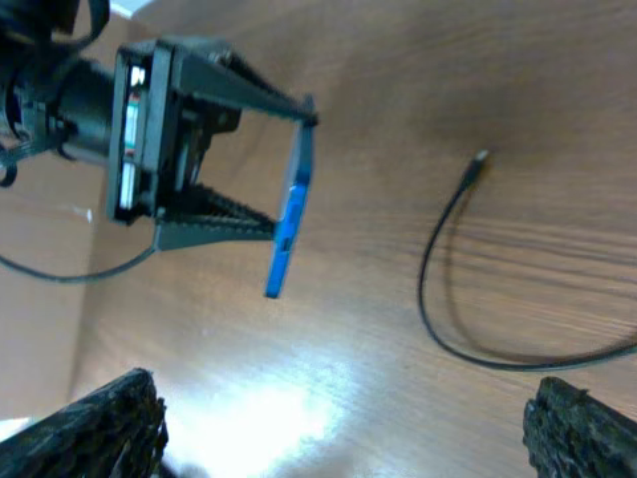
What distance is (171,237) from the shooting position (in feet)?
0.87

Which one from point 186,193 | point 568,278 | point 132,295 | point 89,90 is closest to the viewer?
point 89,90

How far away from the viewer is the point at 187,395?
0.57 m

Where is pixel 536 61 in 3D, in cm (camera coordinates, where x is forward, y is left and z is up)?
(29.3, -15.5, 12.6)

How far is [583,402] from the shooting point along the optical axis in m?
0.07

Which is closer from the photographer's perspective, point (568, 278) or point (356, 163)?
point (568, 278)

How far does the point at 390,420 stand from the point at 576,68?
29.1cm

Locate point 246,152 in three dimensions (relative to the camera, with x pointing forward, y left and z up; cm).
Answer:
(54.3, 8.9, 10.8)

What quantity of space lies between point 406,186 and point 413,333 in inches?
4.78

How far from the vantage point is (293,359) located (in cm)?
43.1

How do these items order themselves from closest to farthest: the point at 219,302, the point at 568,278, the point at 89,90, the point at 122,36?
the point at 89,90 < the point at 568,278 < the point at 219,302 < the point at 122,36

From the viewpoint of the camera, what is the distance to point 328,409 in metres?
0.39

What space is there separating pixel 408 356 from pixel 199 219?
190 millimetres

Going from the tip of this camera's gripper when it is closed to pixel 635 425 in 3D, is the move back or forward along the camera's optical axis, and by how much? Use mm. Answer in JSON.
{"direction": "back", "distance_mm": 29}

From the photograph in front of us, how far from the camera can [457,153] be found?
1.080 feet

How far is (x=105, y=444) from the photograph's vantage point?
0.260 feet

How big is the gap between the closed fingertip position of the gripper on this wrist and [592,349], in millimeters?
220

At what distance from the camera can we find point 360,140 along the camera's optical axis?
406mm

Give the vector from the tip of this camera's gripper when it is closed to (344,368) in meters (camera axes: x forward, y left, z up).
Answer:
(0.289, -0.017, -0.081)

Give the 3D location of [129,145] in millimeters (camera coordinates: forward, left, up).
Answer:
(239, 102, 51)

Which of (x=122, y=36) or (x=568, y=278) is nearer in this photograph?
(x=568, y=278)

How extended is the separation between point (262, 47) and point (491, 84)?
0.34 m

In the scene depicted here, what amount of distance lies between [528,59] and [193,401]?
0.52 meters

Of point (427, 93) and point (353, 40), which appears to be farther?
point (353, 40)

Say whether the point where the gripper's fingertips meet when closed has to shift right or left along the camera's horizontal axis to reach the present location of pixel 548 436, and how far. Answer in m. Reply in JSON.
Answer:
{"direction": "right", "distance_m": 0.041}

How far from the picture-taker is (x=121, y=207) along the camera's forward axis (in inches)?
10.35

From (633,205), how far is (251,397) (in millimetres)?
396
